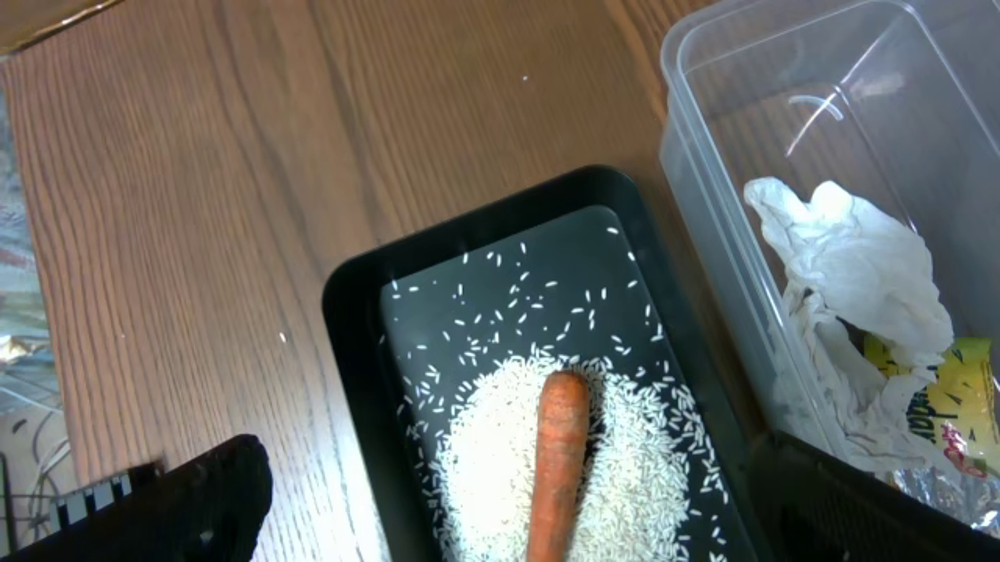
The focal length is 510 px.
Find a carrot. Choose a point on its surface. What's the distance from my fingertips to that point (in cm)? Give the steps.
Where the fingertips would meet: pixel (498, 461), depth ~ 9.5 cm
Carrot: pixel (558, 455), depth ~ 26.7 cm
Ahead = object depth - fingertip depth = 26.7 - 9.5 = 17.2 cm
Right of the fingertips ~ 3.0 cm
Down from the fingertips ~ 5.7 cm
Straight-line distance = sqrt(ahead**2 + right**2 + down**2) = sqrt(17.2**2 + 3.0**2 + 5.7**2) = 18.4 cm
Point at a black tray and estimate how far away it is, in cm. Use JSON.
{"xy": [352, 297], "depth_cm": 30.4}
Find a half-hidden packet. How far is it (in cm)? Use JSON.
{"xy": [953, 408], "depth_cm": 25.4}
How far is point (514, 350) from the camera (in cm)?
30.3
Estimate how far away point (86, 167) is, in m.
0.378
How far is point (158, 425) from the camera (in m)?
0.337
